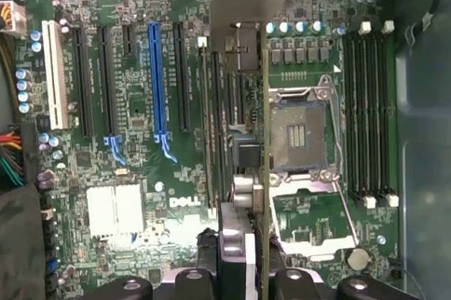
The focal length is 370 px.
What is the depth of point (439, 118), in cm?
26.9
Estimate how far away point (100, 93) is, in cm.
30.4
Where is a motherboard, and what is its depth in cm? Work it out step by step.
Position in the image: (123, 87)
Edge pixels: (39, 136), (394, 105)
Apparent size = sqrt((394 - 39)^2 + (136 - 105)^2) = 356 px
Actual size ≈ 30.3 cm
Depth = focal length * actual size / apparent size = 370 * 30.3 / 356 = 31.5 cm
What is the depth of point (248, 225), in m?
0.130
